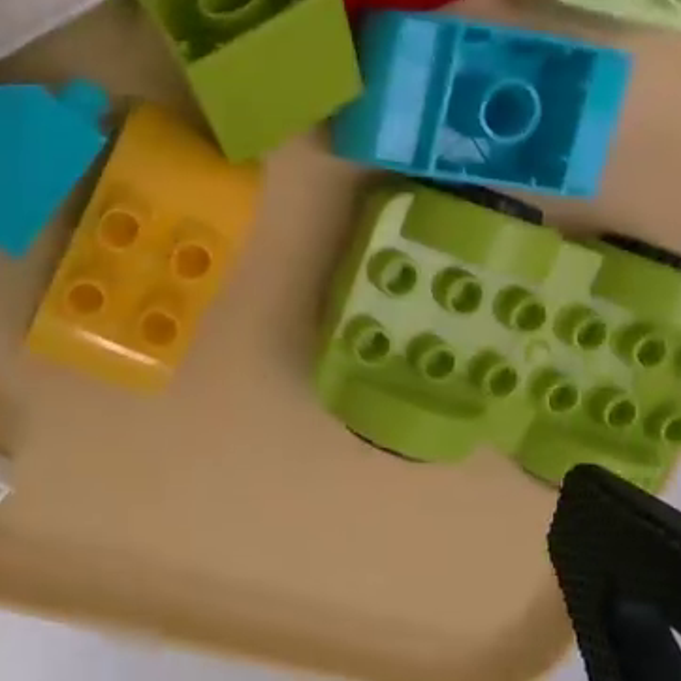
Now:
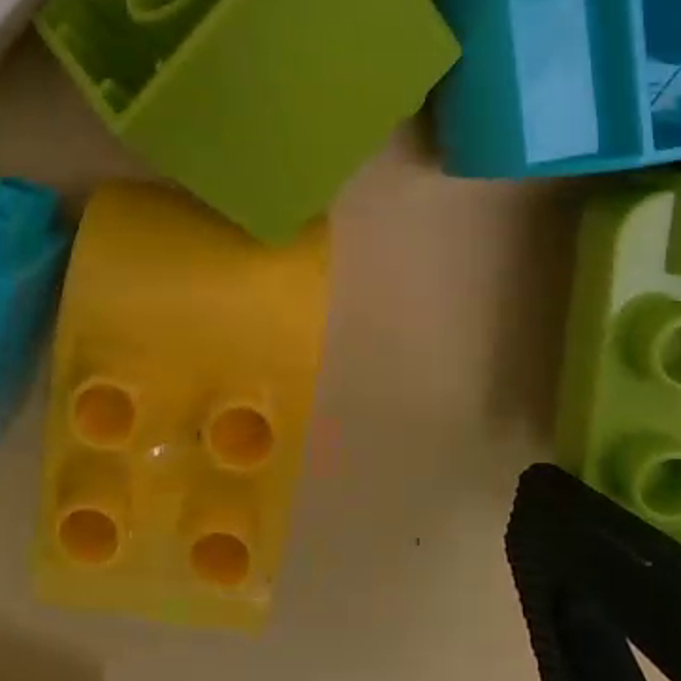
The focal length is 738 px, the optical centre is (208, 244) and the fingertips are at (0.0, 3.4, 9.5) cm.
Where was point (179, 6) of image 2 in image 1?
[230, 17]
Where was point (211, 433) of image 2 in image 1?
[176, 256]
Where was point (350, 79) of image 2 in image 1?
[304, 86]
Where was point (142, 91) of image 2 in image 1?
[206, 56]
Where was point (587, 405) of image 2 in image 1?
[346, 295]
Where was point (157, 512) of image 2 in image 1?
[128, 296]
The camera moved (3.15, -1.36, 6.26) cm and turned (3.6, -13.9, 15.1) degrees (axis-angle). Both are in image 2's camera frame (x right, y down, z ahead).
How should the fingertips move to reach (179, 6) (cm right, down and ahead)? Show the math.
Same point in image 1: (230, 17)
Lens distortion: small
Corrected for the turn = (230, 17) rotated by (-3.6, 13.9, -15.1) degrees = (354, 40)
Shift in x = 354 - 179 = 175 px
Pixels from centre = 354 - 208 = 146 px
Depth = (focal length × move right - pixels from centre × move ahead) / shift = (738 × 3.15 - 146 × 6.26) / 175 = (2324.7 - 913.96) / 175 = 1410.74 / 175 = 8.1 cm
Right of the camera = (x - centre x) × depth / focal length = (179 - 208) × 8.1 / 738 = -0.3 cm
Down from the camera = (y - centre y) × depth / focal length = (6 - 244) × 8.1 / 738 = -2.6 cm
Offset = (right, down, depth) - fingertips = (-0.3, -2.6, 8.1) - (0.0, 3.4, 9.5) = (-0.3, -6.0, -1.4) cm
If I closed now, would that point be between the fingertips? no
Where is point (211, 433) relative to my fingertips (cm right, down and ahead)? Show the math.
Same point in image 1: (176, 256)
Lens distortion: small
Corrected for the turn = (176, 256) rotated by (-3.6, 13.9, -15.1) degrees = (366, 287)
Shift in x = 366 - 211 = 155 px
Pixels from centre = 366 - 208 = 158 px
Depth = (focal length × move right - pixels from centre × move ahead) / shift = (738 × 3.15 - 158 × 6.26) / 155 = (2324.7 - 989.08) / 155 = 1335.62 / 155 = 8.6 cm
Right of the camera = (x - centre x) × depth / focal length = (211 - 208) × 8.6 / 738 = 0.0 cm
Down from the camera = (y - centre y) × depth / focal length = (433 - 244) × 8.6 / 738 = 2.2 cm
Offset = (right, down, depth) - fingertips = (0.0, 2.2, 8.6) - (0.0, 3.4, 9.5) = (0.0, -1.2, -0.9) cm
If I closed now, would that point be between the fingertips? maybe
